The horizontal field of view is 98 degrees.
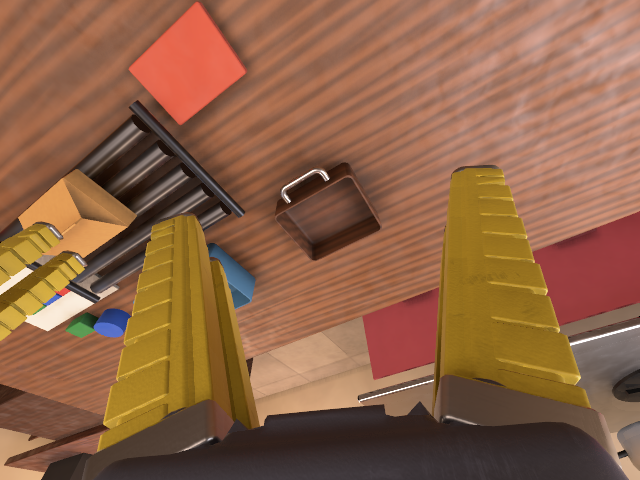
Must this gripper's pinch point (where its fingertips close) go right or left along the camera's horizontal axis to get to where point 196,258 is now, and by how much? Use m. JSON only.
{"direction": "left", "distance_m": 0.050}

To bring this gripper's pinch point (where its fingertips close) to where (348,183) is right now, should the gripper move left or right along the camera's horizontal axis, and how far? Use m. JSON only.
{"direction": "right", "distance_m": 0.044}

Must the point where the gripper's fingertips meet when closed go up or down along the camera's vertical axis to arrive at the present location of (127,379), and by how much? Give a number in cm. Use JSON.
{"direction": "down", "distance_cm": 4.2}

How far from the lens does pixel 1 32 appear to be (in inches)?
12.60

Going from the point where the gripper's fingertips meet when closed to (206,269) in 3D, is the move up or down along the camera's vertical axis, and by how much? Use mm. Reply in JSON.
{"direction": "down", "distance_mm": 19}

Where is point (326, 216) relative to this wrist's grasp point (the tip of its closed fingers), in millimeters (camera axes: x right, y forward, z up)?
(9, 348, 34)

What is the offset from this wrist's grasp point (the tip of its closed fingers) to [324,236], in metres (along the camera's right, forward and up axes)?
(0.006, 0.377, -0.001)

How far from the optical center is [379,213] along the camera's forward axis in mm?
498

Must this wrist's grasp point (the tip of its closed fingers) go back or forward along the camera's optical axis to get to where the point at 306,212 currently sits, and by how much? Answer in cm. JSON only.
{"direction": "forward", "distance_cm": 34.1}

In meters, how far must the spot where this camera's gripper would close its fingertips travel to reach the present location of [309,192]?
0.283

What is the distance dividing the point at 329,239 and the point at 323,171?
15.5 cm

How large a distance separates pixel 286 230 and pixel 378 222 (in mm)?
151

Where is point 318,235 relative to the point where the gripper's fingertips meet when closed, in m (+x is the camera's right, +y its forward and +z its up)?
(-0.005, 0.375, 0.001)

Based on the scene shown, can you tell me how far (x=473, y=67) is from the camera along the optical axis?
358 millimetres

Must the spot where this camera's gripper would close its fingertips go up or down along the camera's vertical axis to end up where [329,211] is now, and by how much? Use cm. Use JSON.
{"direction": "up", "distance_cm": 4.3}

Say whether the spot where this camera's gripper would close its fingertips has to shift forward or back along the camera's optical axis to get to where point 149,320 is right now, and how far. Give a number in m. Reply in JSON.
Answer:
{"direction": "back", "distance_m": 0.065}

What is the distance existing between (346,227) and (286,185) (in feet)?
0.498

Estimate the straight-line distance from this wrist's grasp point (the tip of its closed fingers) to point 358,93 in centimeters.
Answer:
29.9

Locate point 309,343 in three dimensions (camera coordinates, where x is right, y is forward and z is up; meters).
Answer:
(-0.087, 2.293, -0.859)

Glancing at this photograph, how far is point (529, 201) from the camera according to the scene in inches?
19.35
